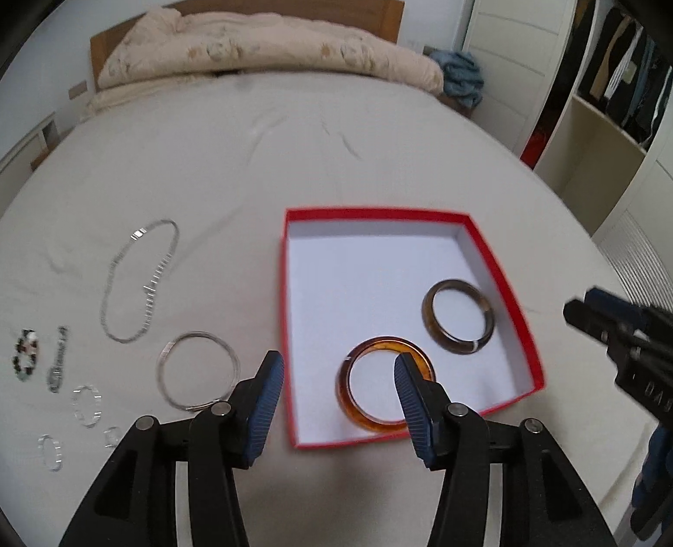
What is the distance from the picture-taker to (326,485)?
0.143 m

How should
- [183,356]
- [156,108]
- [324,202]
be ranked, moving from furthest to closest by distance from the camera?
[156,108], [324,202], [183,356]

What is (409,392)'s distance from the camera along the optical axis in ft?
0.297

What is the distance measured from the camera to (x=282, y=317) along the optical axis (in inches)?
8.80

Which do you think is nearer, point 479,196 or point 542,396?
point 542,396

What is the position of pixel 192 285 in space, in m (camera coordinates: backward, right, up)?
(-0.231, -0.138, -0.010)

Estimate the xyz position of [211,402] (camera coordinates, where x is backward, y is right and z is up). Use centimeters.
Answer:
(-17.0, -9.5, -9.6)

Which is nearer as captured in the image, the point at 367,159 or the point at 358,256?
the point at 358,256

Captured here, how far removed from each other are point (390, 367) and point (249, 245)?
0.183 meters

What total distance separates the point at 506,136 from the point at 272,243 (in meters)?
1.560

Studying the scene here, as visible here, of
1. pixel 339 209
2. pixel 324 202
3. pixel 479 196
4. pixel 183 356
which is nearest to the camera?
pixel 183 356

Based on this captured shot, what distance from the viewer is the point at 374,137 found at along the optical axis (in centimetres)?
48.3

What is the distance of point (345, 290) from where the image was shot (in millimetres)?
246

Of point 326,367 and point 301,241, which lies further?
point 301,241

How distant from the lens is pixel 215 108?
55.7 cm

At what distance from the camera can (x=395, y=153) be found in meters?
0.446

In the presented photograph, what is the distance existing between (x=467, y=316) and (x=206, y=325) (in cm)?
24.1

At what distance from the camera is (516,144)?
3.647 ft

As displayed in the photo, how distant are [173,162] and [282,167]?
204mm

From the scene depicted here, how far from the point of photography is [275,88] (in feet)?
2.311

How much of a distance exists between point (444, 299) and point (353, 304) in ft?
0.300

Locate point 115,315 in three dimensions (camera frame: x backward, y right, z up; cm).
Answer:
(-19.7, -22.2, -3.8)

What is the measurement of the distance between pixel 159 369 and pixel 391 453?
197 mm
